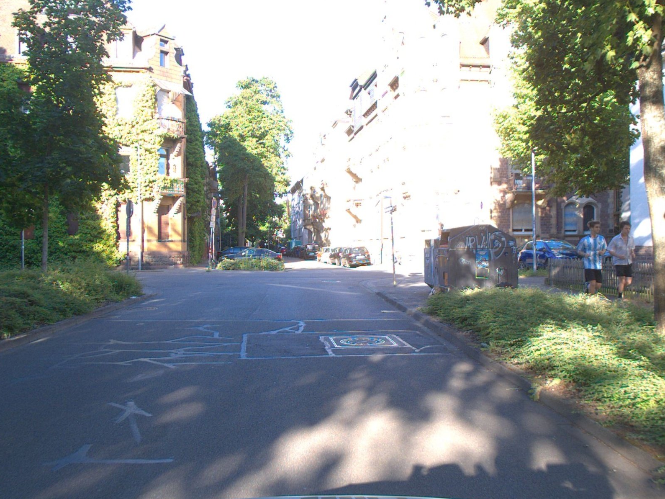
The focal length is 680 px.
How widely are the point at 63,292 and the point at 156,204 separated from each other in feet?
88.4

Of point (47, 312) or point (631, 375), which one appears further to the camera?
point (47, 312)

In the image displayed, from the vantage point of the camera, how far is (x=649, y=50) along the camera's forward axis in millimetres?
6893

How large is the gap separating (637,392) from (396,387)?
2.60 m

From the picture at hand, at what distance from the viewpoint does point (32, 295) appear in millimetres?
12342

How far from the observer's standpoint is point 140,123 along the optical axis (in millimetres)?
39692

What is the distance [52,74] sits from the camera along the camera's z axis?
15450 mm

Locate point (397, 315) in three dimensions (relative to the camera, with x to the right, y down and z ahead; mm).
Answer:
(1386, 1349, 14519)

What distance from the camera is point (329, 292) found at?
21.3m

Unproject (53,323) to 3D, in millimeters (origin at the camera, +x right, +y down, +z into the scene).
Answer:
(-5192, 1312, 12483)

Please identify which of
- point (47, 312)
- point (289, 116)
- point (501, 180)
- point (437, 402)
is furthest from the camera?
point (289, 116)

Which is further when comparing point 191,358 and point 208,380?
point 191,358

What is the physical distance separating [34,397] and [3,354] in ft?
10.7

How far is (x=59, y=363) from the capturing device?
9.04 meters

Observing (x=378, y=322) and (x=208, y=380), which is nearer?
(x=208, y=380)

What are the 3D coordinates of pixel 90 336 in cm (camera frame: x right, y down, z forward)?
(-423, 145, 1175)

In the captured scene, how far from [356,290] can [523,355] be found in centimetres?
1439

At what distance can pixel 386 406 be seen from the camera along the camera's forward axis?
6579 millimetres

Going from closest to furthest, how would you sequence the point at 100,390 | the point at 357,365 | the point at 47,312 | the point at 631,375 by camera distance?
1. the point at 631,375
2. the point at 100,390
3. the point at 357,365
4. the point at 47,312

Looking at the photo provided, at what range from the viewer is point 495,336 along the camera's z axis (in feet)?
32.2

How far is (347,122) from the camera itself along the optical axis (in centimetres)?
7601

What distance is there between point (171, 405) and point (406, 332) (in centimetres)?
602

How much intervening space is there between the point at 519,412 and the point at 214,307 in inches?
450
